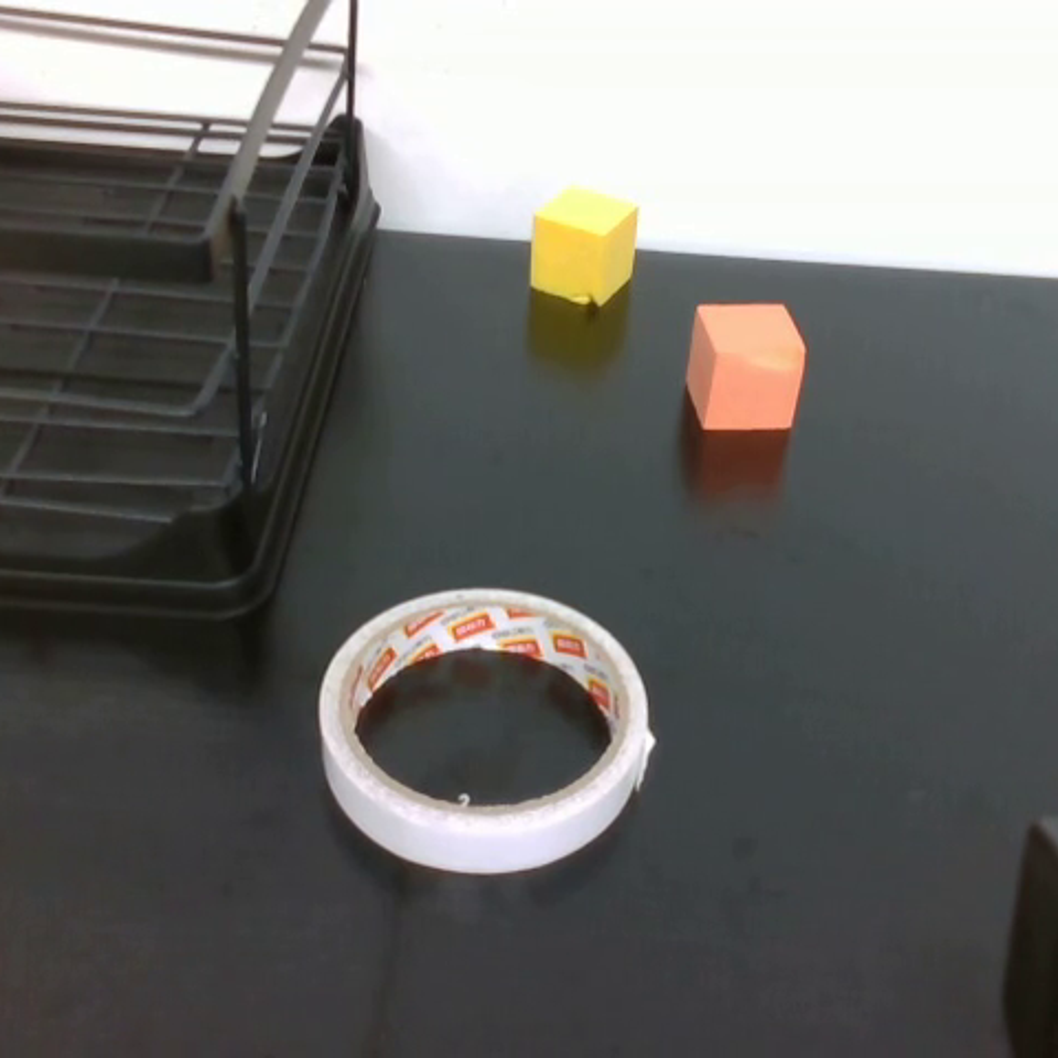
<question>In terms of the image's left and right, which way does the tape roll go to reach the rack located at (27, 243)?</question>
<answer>left</answer>
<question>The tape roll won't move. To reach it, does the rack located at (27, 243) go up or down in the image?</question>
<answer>down</answer>
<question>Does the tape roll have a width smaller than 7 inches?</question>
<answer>yes</answer>
